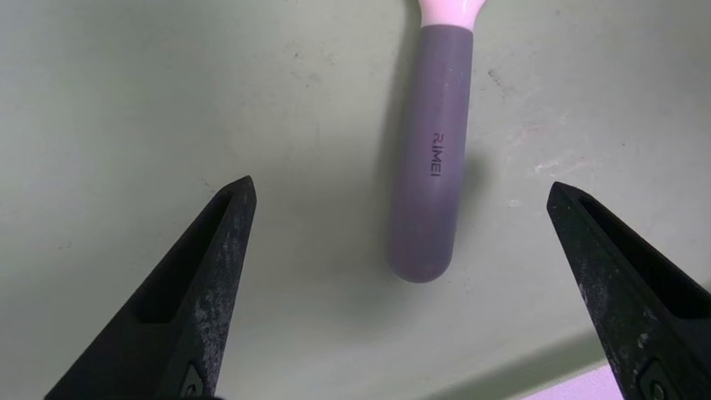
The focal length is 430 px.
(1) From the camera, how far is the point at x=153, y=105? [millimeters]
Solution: 155
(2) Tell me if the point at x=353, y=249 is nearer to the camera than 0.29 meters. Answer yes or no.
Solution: yes
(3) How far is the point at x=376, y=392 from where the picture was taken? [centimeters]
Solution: 17.2
